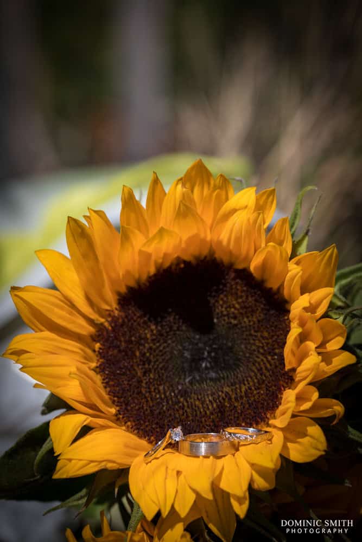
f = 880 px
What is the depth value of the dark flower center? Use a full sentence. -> The range from the camera to the dark flower center is 13.7 inches.
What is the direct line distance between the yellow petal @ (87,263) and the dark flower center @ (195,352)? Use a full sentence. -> Taking depth into account, the yellow petal @ (87,263) and the dark flower center @ (195,352) are 2.2 inches apart.
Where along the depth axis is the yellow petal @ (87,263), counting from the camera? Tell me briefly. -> The depth of the yellow petal @ (87,263) is 13.0 inches.
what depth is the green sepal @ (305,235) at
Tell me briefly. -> The depth at the green sepal @ (305,235) is 12.8 inches.
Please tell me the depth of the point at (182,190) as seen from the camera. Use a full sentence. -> From the lens, the point at (182,190) is about 12.5 inches away.
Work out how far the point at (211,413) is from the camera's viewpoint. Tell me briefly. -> The point at (211,413) sits 13.0 inches from the camera.
